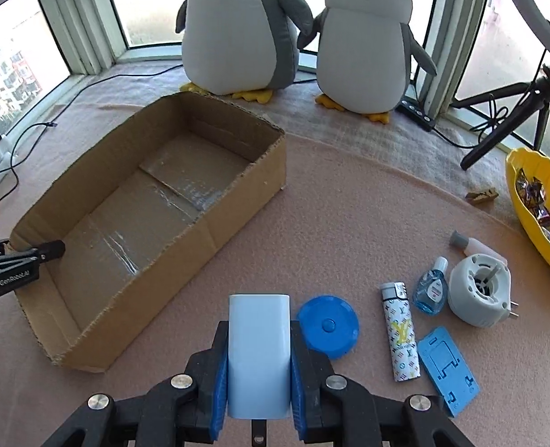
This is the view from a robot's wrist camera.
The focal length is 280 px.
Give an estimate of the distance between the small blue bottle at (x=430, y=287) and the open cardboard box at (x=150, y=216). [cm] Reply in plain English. Going straight from the small blue bottle at (x=430, y=287) to the open cardboard box at (x=150, y=216) covers 27.1 centimetres.
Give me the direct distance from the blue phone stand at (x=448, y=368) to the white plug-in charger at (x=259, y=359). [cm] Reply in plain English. The distance separating the blue phone stand at (x=448, y=368) and the white plug-in charger at (x=259, y=359) is roughly 18.8 centimetres.
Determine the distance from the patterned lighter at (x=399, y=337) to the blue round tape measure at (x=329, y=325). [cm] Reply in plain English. The 3D distance between the patterned lighter at (x=399, y=337) and the blue round tape measure at (x=329, y=325) comes to 6.0 centimetres.
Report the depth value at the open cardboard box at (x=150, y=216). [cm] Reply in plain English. In this image, the depth of the open cardboard box at (x=150, y=216) is roughly 26.1 centimetres.
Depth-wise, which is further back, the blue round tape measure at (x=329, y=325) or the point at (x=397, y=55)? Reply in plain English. Given the blue round tape measure at (x=329, y=325) and the point at (x=397, y=55), the farther one from the lens is the point at (x=397, y=55).
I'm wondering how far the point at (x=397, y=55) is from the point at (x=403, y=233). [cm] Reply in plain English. The actual distance between the point at (x=403, y=233) and the point at (x=397, y=55) is close to 21.4 centimetres.
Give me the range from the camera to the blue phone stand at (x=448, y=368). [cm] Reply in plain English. The blue phone stand at (x=448, y=368) appears at a camera distance of 17.5 centimetres.
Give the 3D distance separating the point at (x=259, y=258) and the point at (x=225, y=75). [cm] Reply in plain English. Going straight from the point at (x=259, y=258) to the point at (x=225, y=75) covers 27.1 centimetres.
